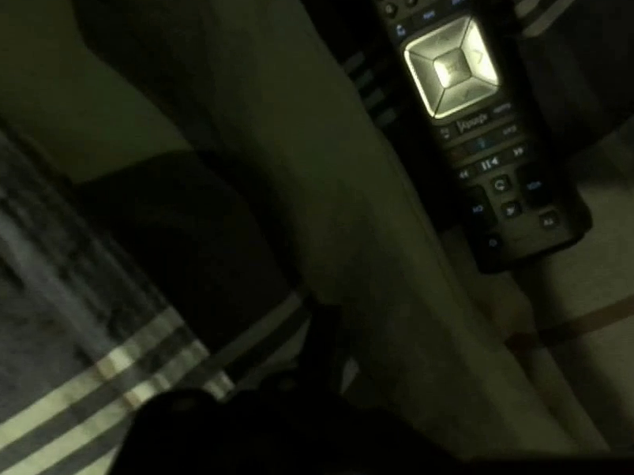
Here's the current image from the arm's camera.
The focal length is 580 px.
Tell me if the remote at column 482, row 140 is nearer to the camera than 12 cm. no
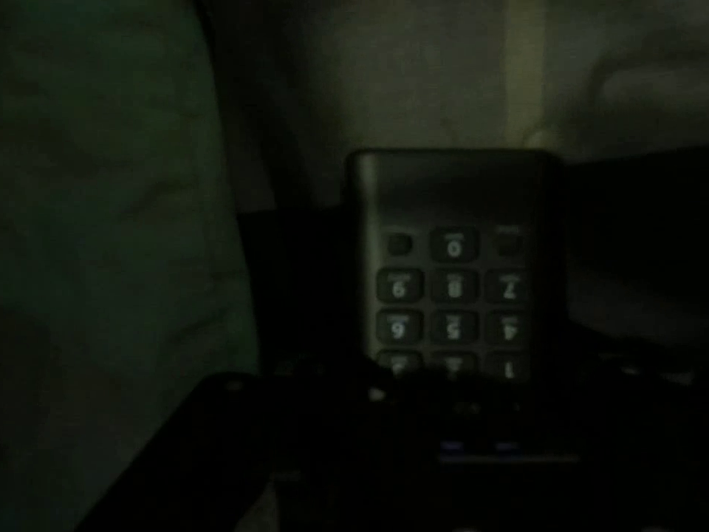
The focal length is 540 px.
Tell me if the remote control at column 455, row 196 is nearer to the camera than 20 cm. yes
